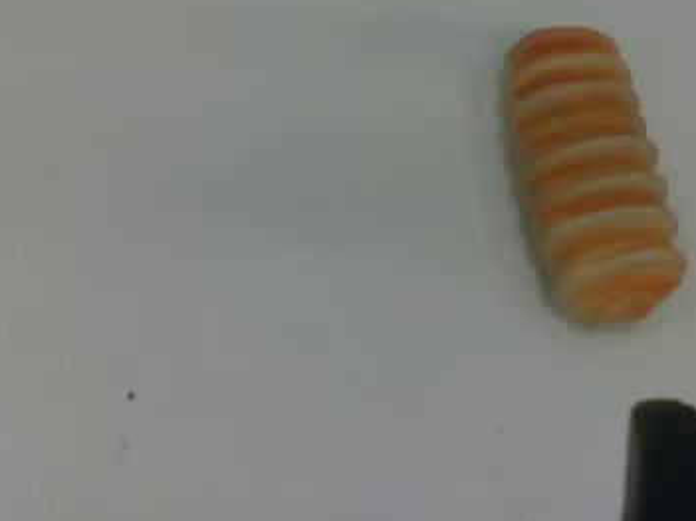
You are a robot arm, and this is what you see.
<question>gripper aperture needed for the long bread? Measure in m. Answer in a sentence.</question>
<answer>It measures about 0.066 metres.</answer>
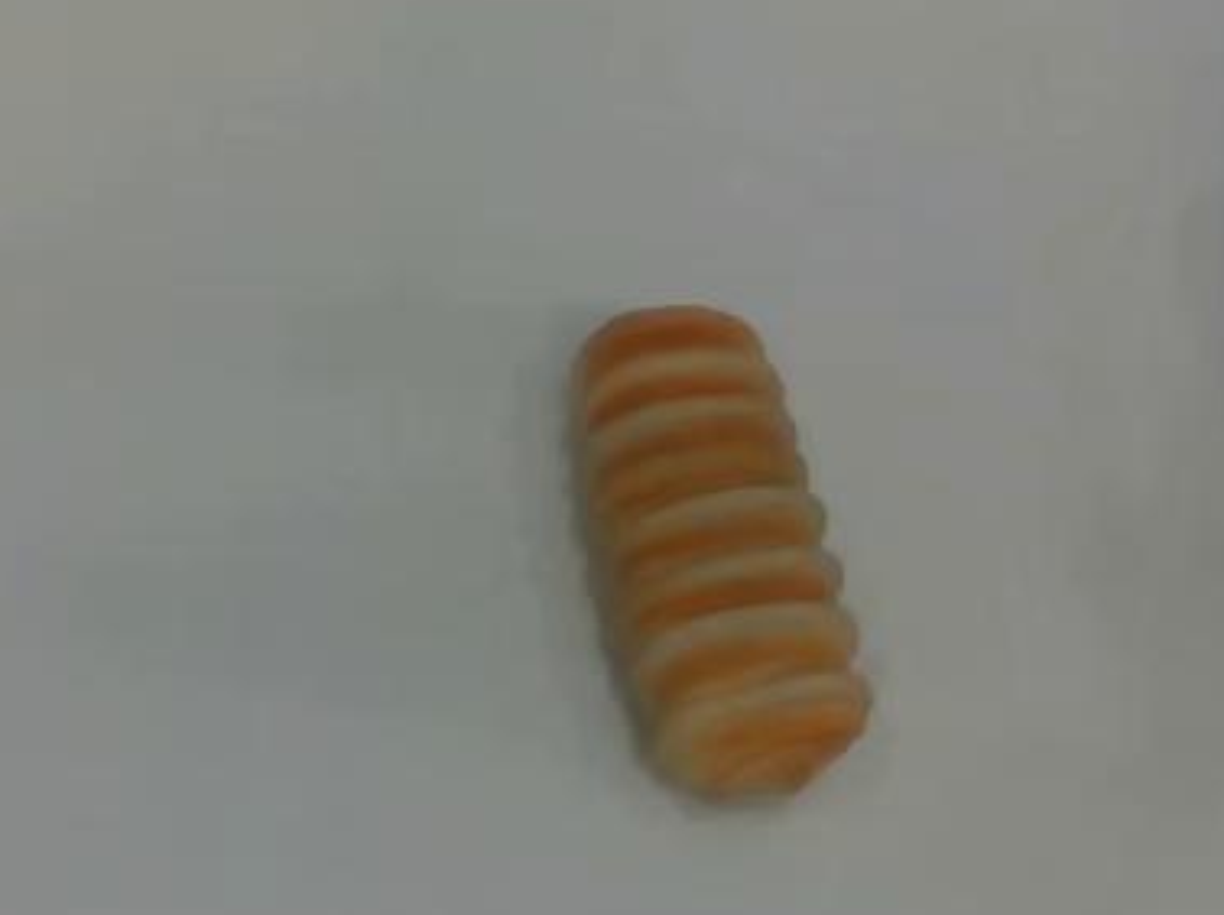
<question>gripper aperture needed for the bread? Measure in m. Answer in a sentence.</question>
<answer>It measures about 0.069 metres.</answer>
